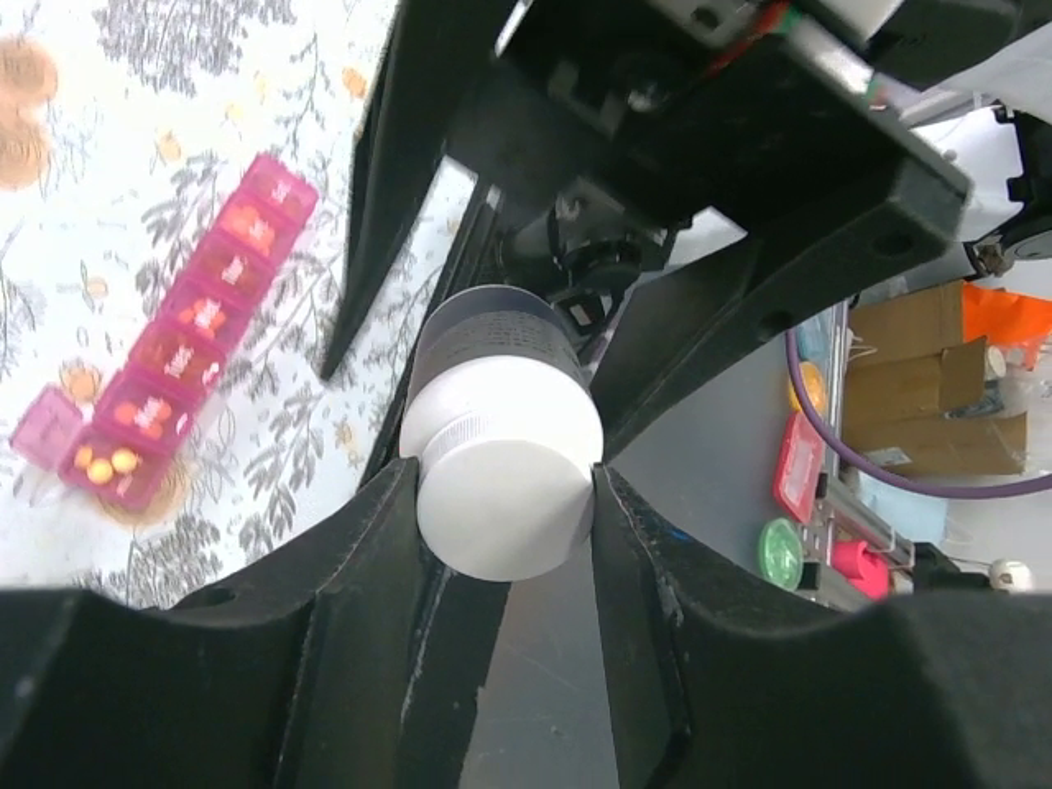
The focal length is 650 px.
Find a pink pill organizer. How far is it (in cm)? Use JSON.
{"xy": [119, 456], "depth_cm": 30.0}
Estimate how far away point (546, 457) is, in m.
0.132
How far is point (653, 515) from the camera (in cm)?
10.9
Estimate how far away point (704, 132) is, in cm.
14.6
